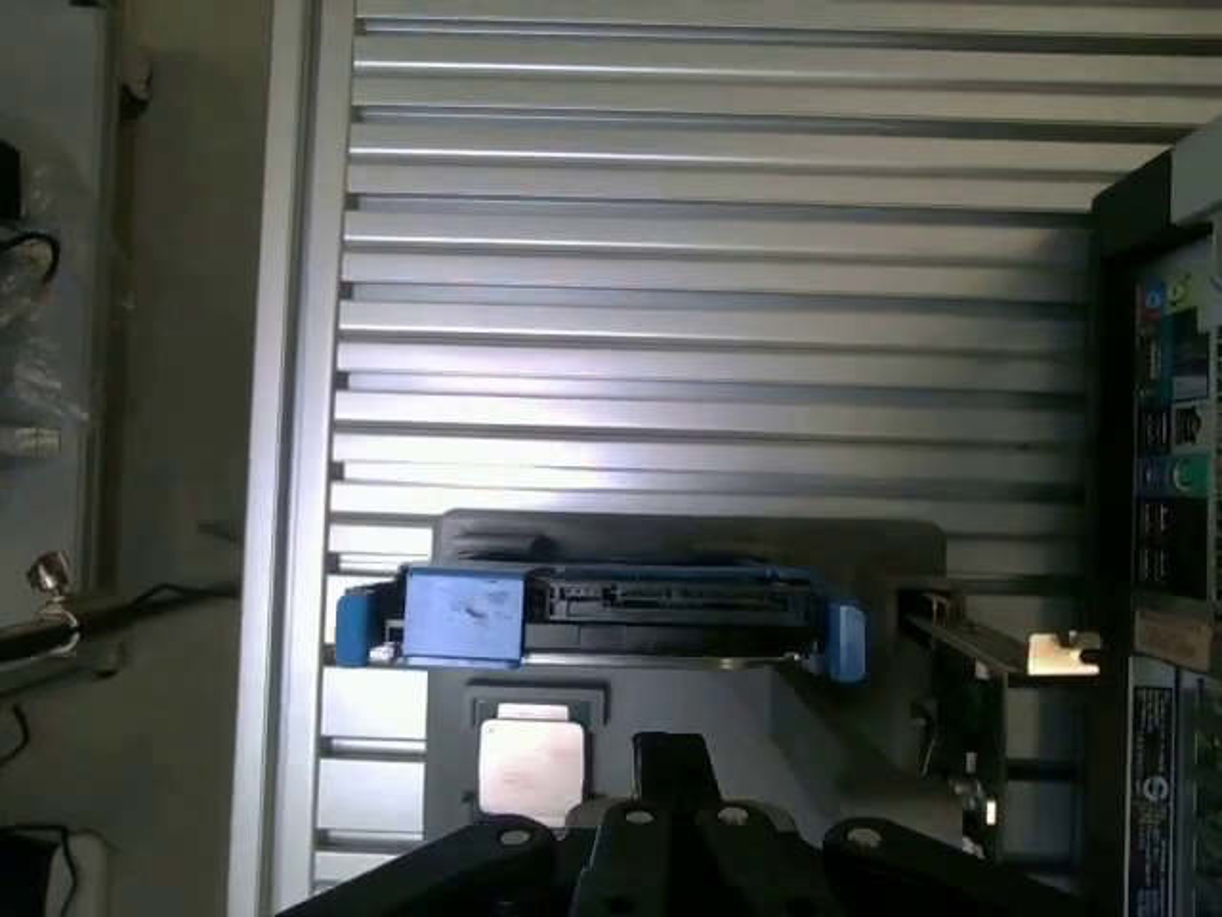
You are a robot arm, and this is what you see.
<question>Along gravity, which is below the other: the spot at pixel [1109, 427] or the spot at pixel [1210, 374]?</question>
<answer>The spot at pixel [1109, 427]</answer>
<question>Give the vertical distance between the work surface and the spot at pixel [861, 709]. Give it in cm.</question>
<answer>2.4 cm</answer>
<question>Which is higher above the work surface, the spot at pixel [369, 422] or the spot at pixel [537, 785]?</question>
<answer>The spot at pixel [537, 785]</answer>
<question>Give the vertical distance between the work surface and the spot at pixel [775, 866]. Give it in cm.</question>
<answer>23.6 cm</answer>
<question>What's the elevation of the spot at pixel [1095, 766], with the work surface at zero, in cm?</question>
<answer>1.8 cm</answer>
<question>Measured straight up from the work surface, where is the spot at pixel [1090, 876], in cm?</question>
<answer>1.7 cm</answer>
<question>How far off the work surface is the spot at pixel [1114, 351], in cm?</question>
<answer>1.9 cm</answer>
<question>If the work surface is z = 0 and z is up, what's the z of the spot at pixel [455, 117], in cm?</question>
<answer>0.0 cm</answer>
